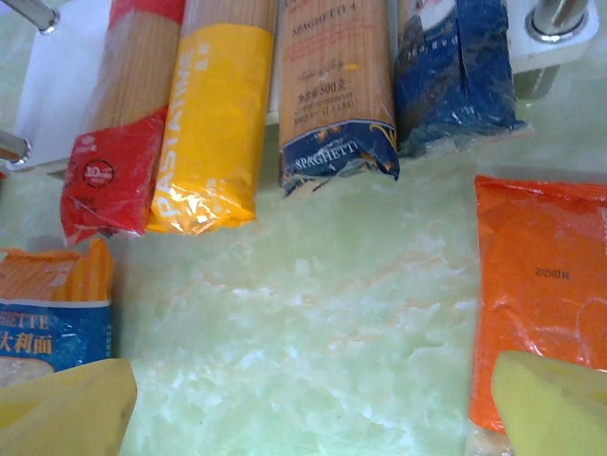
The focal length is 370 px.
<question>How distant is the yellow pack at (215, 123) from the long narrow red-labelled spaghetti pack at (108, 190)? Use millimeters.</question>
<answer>Approximately 92 millimeters.</answer>
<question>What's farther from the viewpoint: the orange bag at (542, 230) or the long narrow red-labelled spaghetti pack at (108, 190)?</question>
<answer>Looks like the long narrow red-labelled spaghetti pack.</answer>
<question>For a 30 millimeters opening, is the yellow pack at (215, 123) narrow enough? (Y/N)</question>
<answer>N.</answer>
